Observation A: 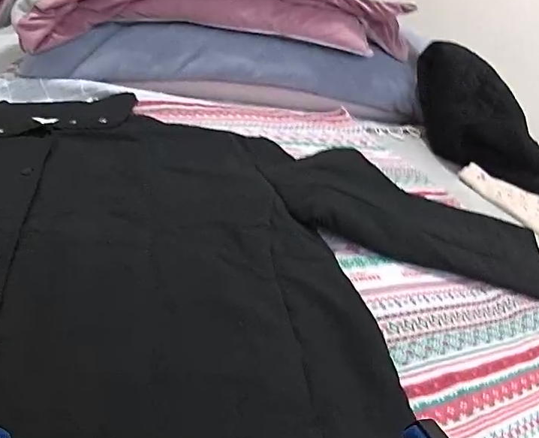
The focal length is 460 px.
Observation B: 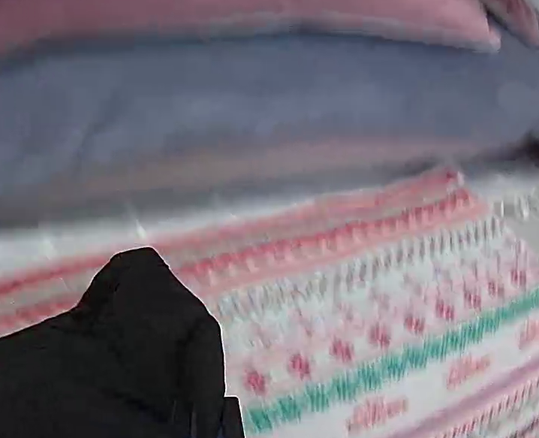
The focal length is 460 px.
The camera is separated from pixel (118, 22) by 11 inches.
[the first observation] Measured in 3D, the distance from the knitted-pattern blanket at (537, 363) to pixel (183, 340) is 14 inches.
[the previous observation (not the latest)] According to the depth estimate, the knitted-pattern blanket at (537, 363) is 15 inches from the camera.
